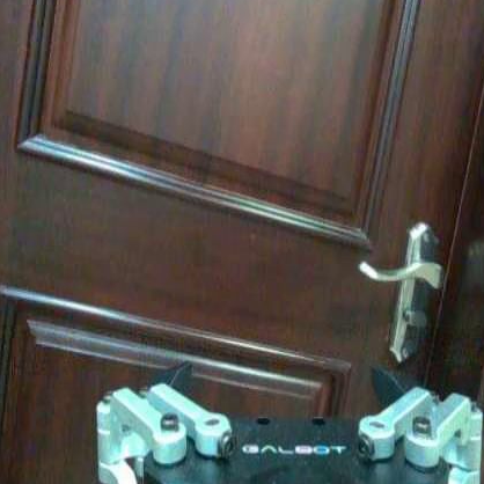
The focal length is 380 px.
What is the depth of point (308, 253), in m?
0.488
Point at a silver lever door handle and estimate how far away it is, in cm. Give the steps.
Position in the image: (426, 271)
Opposite edges: (359, 266), (442, 276)
Span in pixels = √((442 - 359)² + (276 - 266)²) = 84 px
True span ≈ 10.6 cm
Distance from the camera = focal length × true span / span in pixels = 380 × 10.6 / 84 = 48.0 cm
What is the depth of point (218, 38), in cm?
45.1
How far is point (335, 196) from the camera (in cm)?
48.7
